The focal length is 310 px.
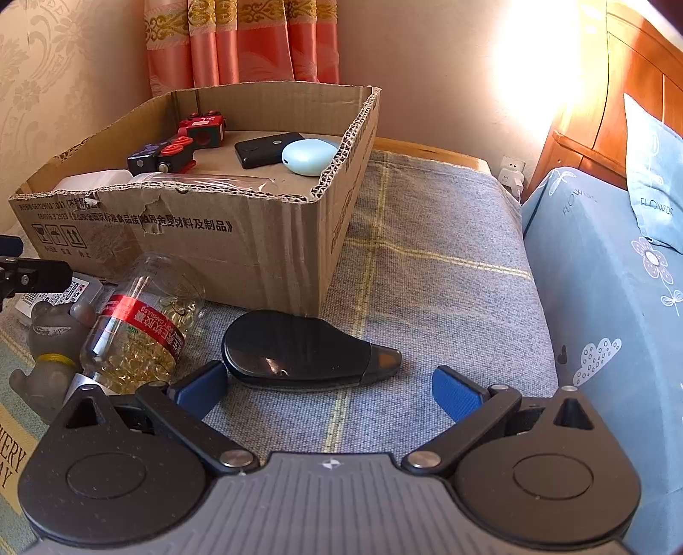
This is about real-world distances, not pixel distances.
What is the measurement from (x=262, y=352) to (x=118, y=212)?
101 mm

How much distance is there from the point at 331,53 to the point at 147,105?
644 mm

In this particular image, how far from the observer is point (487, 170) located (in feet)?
1.044

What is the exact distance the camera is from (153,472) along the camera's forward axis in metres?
0.047

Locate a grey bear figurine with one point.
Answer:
[51, 337]

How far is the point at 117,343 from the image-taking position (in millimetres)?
111

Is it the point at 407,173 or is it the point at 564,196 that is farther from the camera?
the point at 564,196

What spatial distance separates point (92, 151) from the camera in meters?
0.214

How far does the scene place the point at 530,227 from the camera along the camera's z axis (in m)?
0.778

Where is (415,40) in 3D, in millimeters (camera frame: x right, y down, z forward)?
(244, -733, 682)

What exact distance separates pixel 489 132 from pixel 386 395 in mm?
1018

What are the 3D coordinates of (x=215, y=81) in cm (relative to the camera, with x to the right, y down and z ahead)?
(-18.6, -34.3, 40.6)

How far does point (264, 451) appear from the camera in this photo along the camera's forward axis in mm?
126

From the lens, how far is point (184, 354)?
154mm

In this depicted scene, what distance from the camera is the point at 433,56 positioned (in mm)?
706

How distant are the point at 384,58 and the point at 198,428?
101.2cm

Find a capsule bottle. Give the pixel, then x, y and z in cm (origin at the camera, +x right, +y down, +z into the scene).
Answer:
[141,325], at (-8.2, 1.4, 12.1)

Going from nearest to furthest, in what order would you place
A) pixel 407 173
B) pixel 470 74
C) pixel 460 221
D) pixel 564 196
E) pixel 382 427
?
pixel 382 427, pixel 460 221, pixel 407 173, pixel 564 196, pixel 470 74

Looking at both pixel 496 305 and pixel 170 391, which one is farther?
pixel 496 305
